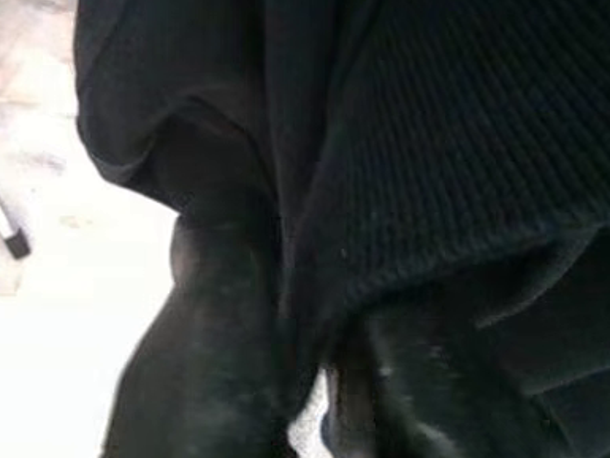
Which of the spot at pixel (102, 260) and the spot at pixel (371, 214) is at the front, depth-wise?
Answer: It looks like the spot at pixel (371, 214) is nearer.
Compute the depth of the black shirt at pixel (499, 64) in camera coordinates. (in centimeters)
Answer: About 6 cm.
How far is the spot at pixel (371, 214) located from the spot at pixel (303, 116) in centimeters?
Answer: They're about 2 cm apart.
